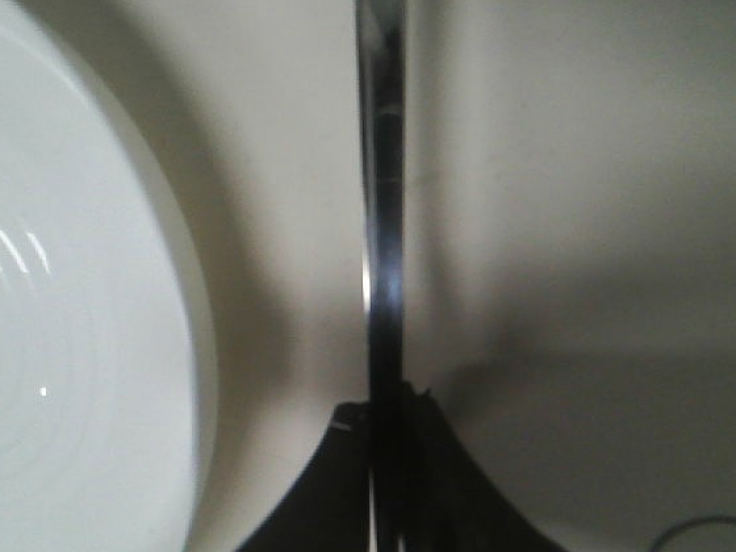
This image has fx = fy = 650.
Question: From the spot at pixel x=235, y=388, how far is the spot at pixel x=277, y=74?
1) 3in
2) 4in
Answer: 1) 3in

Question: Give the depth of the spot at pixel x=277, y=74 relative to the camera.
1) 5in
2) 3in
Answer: 1) 5in

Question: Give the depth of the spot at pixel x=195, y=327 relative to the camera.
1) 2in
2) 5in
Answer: 2) 5in

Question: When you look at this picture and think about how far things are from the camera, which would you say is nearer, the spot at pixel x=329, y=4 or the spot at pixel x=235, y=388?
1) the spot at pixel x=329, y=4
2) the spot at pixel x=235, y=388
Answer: 1) the spot at pixel x=329, y=4

